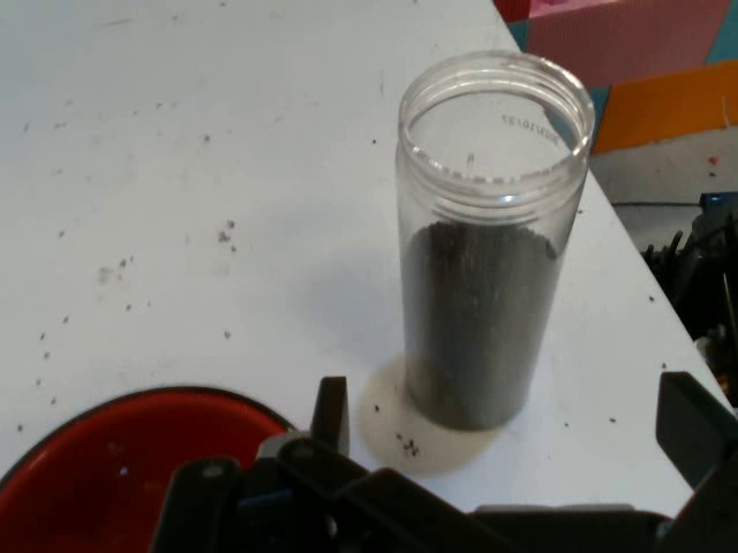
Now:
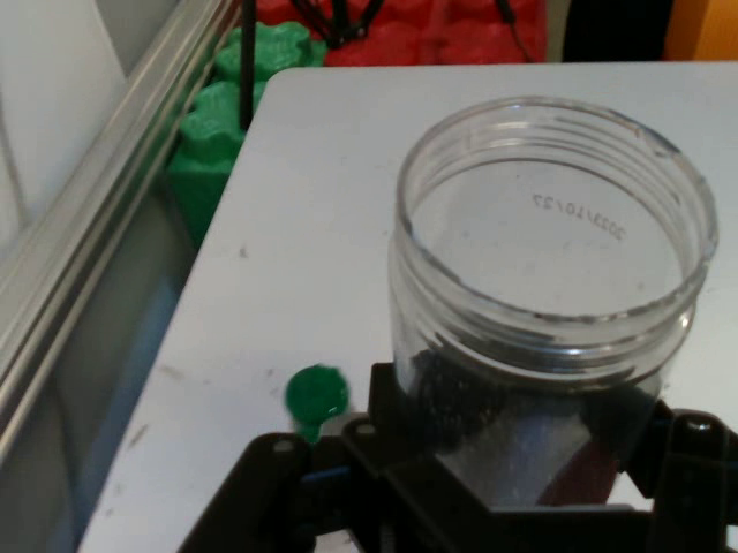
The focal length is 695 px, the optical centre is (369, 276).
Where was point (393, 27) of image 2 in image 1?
out of view
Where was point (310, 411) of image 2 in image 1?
out of view
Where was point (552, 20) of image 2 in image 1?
out of view
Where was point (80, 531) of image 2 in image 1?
out of view
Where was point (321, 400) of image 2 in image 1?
out of view
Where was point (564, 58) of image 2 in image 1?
out of view
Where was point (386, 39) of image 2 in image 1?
out of view
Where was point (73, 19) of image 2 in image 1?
out of view
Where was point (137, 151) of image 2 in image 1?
out of view
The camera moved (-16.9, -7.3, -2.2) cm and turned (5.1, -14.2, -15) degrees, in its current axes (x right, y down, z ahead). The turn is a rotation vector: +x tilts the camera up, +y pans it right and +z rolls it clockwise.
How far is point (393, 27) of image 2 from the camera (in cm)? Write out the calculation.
Match in image 1: out of view, so can't triangulate
Estimated depth ≈ 94.4 cm
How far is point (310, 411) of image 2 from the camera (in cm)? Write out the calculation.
Match in image 1: out of view, so can't triangulate
Estimated depth ≈ 36.6 cm
